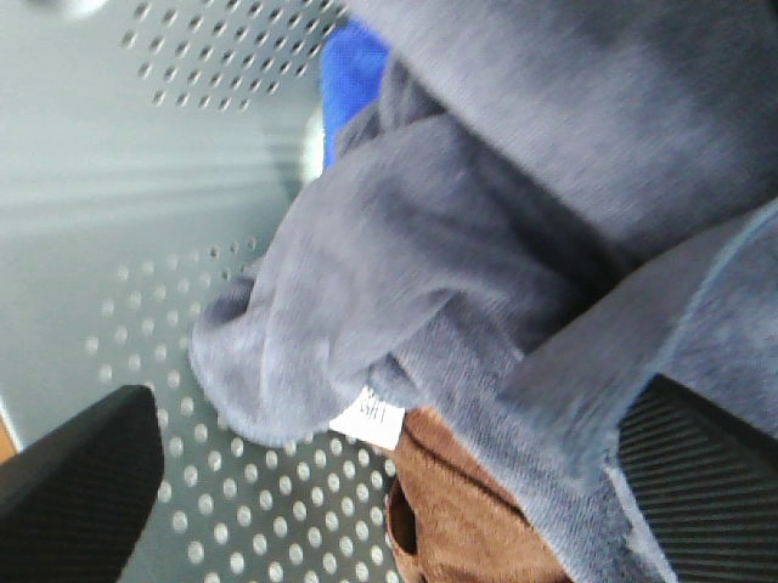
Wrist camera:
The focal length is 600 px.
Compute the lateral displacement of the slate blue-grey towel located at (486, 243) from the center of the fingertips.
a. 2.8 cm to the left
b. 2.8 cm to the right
b
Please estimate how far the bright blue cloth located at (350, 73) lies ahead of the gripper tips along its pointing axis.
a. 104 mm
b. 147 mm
b
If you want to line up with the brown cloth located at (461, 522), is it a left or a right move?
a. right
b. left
a
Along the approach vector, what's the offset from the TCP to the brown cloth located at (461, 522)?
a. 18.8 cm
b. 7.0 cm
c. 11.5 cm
b
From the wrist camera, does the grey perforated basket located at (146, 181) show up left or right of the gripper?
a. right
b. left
b
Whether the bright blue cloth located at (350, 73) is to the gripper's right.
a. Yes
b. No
b
